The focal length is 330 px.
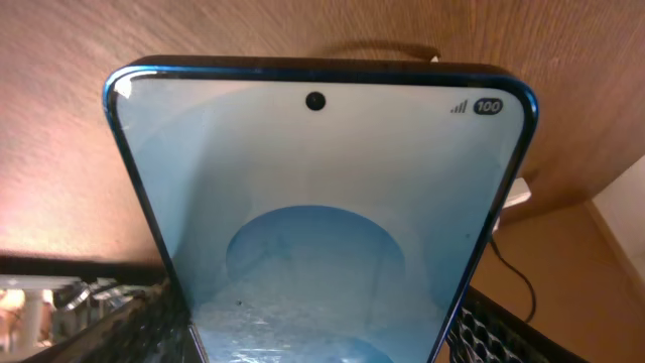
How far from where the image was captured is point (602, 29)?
0.220 meters

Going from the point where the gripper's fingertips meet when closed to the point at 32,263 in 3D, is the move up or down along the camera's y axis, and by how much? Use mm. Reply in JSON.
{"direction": "down", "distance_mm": 61}

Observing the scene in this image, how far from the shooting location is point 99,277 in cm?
46.8

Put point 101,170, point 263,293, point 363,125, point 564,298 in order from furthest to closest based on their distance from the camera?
point 564,298 > point 101,170 > point 263,293 > point 363,125

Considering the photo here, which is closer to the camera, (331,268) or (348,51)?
(331,268)

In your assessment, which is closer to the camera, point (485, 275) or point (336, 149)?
point (336, 149)

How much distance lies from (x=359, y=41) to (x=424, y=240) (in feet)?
0.478

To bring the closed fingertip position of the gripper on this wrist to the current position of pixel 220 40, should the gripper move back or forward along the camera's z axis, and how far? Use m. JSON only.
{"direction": "forward", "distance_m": 0.070}

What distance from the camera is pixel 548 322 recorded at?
733 millimetres

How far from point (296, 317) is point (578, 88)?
0.324 m

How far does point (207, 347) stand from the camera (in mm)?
100

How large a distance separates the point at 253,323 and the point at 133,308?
32mm

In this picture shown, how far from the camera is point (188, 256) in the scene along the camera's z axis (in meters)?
0.077

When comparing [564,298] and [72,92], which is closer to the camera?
[72,92]

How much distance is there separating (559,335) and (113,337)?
3.026 ft

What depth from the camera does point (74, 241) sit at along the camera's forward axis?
34.6 cm

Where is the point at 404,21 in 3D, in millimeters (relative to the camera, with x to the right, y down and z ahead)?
(45, -88, 178)

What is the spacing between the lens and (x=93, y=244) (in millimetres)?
363

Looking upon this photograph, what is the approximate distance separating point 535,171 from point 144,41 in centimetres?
51.2

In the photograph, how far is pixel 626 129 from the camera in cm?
39.9

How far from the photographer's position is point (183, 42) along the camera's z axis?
16.1cm

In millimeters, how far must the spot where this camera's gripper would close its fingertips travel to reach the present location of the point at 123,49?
150

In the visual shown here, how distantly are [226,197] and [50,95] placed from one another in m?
0.169

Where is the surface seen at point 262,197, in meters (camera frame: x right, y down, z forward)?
(-0.012, 0.003, 0.067)

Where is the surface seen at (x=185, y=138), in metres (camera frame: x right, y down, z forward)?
(-0.025, -0.008, 0.060)

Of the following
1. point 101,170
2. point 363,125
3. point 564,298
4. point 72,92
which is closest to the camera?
point 363,125

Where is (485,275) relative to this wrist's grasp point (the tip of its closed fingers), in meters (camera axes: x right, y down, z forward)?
(0.399, 0.196, 0.705)
